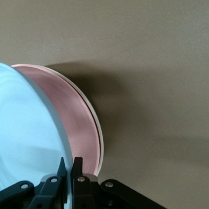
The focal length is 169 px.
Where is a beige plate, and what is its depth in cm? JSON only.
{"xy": [101, 142], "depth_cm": 20.0}
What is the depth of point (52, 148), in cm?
18.9
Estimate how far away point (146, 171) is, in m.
0.21
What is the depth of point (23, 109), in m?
0.20
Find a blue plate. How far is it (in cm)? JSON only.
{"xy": [12, 130], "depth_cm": 21.1}
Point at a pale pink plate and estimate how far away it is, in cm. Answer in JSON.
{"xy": [78, 126], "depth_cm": 19.7}
